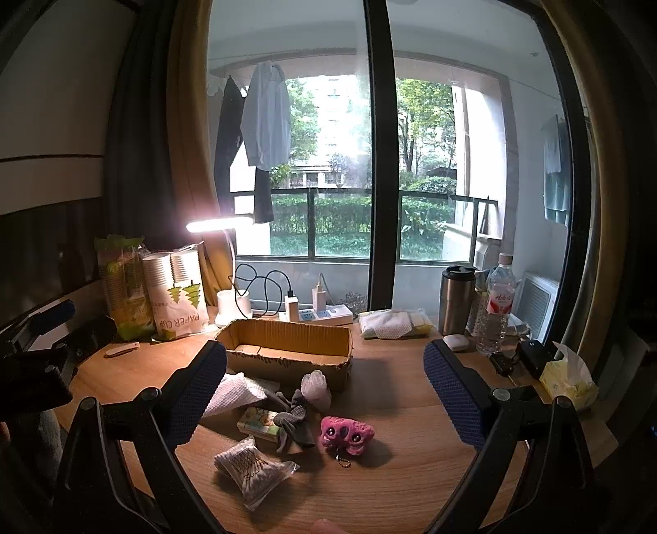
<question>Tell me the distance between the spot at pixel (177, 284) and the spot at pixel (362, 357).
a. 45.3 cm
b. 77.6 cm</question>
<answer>a. 45.3 cm</answer>
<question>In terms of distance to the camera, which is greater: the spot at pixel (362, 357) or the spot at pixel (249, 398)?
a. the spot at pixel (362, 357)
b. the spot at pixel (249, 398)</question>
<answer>a. the spot at pixel (362, 357)</answer>
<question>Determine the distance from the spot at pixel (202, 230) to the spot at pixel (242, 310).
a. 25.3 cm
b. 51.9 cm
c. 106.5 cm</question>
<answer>a. 25.3 cm</answer>
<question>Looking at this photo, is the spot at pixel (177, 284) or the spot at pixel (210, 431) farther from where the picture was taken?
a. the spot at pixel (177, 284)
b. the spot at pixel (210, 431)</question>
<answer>a. the spot at pixel (177, 284)</answer>
